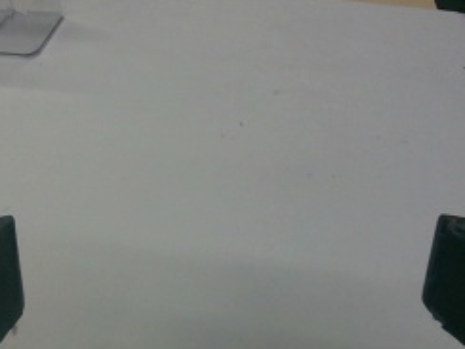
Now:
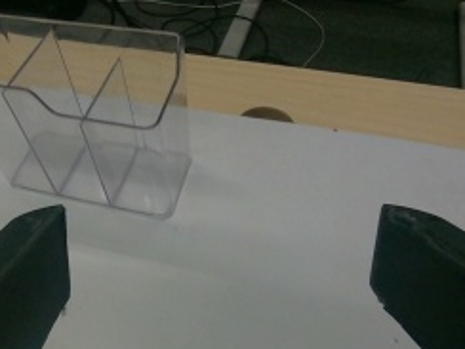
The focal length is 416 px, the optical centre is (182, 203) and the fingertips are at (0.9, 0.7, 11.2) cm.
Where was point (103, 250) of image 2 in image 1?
out of view
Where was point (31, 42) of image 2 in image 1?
out of view
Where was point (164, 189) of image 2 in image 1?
[33, 37]
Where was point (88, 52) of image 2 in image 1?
out of view
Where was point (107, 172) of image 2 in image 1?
out of view
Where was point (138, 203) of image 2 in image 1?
[5, 47]
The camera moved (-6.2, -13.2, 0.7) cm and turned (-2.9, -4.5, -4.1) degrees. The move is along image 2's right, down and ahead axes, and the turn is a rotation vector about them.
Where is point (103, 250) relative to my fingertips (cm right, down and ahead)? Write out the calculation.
Match in image 1: out of view, so can't triangulate
Depth by eye ~ 27.1 cm
Right of the camera = (x - centre x) * depth / focal length = (103 - 182) * 27.1 / 416 = -5.1 cm
Down from the camera = (y - centre y) * depth / focal length = (250 - 203) * 27.1 / 416 = 3.1 cm
Offset = (right, down, depth) - fingertips = (-5.1, 3.1, 27.1) - (0.9, 0.7, 11.2) = (-6.0, 2.4, 15.9) cm
Is that point where the fingertips would close? no
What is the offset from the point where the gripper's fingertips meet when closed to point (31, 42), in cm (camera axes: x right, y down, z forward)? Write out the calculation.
Match in image 1: out of view, so can't triangulate
Depth by eye ~ 26.8 cm
Right of the camera = (x - centre x) * depth / focal length = (31 - 182) * 26.8 / 416 = -9.7 cm
Down from the camera = (y - centre y) * depth / focal length = (42 - 203) * 26.8 / 416 = -10.4 cm
Offset = (right, down, depth) - fingertips = (-9.7, -10.4, 26.8) - (0.9, 0.7, 11.2) = (-10.6, -11.1, 15.6) cm
Is that point where the fingertips would close? no
